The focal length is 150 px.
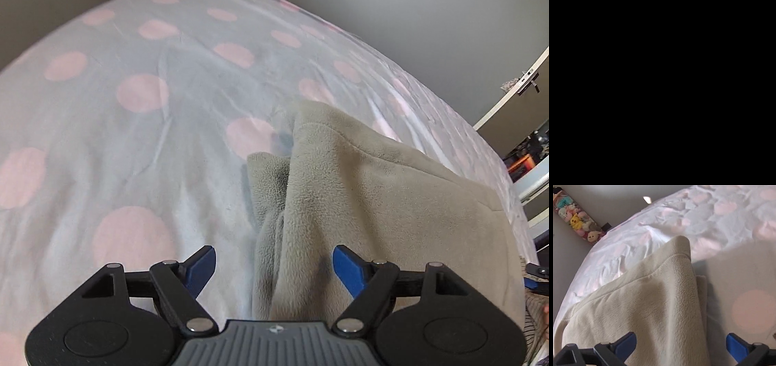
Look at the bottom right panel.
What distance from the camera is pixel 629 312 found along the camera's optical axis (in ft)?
0.751

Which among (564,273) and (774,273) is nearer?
(774,273)

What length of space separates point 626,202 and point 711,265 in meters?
1.666

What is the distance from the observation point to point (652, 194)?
5.046 feet

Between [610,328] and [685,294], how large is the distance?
0.147 metres

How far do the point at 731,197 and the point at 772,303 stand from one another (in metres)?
0.405

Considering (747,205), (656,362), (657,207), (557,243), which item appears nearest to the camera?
(656,362)

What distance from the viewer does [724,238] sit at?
0.332 metres

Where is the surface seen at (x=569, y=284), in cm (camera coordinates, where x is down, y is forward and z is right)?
(6.9, 161.1, -113.4)

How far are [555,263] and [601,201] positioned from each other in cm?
89.4

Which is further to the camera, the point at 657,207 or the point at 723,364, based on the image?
the point at 657,207

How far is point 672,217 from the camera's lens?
558 millimetres

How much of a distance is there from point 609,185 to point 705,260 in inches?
66.24

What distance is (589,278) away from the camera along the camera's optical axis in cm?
68.1

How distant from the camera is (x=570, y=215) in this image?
156.7 centimetres

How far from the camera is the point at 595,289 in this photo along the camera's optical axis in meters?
0.560

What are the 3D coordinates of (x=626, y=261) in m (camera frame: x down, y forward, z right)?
(-0.048, 0.522, -0.127)

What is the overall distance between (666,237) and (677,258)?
255 mm

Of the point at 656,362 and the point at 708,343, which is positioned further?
the point at 708,343

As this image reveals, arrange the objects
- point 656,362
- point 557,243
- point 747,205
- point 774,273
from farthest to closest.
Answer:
point 557,243
point 747,205
point 774,273
point 656,362

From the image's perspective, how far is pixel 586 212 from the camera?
68.85 inches

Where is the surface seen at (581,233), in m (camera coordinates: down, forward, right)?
(-0.565, 1.767, -1.075)

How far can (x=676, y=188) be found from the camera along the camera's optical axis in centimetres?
143.3
